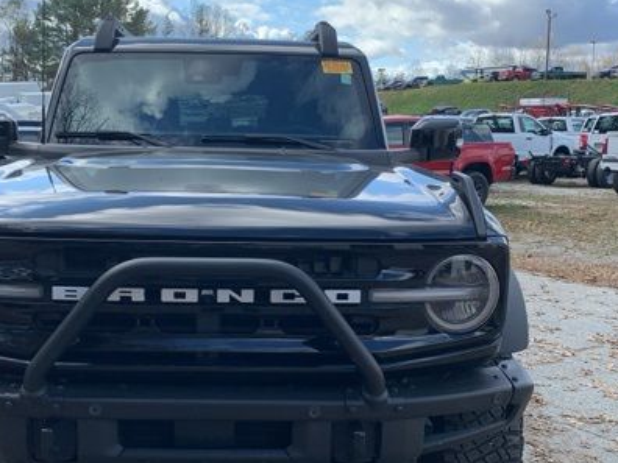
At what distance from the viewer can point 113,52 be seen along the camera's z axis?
4200 mm

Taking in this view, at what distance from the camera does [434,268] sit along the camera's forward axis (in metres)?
2.59

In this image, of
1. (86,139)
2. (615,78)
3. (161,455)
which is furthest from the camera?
(615,78)

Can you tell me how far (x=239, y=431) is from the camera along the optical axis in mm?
2424

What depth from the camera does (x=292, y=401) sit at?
2367 mm

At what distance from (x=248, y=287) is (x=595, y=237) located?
11.3 meters

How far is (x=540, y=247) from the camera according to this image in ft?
38.8

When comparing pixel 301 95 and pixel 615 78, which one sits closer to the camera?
pixel 301 95

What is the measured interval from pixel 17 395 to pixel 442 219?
138cm

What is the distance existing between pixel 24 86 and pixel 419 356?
1444 inches

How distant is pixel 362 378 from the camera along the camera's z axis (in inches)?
94.3

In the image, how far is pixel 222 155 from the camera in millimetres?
3559

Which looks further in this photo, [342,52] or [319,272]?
[342,52]

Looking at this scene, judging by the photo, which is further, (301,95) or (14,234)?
(301,95)

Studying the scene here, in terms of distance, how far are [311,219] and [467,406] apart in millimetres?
722

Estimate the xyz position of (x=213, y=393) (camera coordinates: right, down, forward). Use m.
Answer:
(-0.27, 0.46, 2.37)

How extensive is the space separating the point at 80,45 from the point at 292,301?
97.8 inches

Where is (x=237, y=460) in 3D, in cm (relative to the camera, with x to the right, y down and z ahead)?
(-20, 65, 238)

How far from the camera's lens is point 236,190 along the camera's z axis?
278cm

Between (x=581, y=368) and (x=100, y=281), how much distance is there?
443cm

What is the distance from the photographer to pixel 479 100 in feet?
224

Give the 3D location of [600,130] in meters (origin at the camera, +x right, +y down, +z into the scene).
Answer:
(7.51, -2.63, 22.63)

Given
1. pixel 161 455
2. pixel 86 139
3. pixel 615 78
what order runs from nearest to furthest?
pixel 161 455 < pixel 86 139 < pixel 615 78
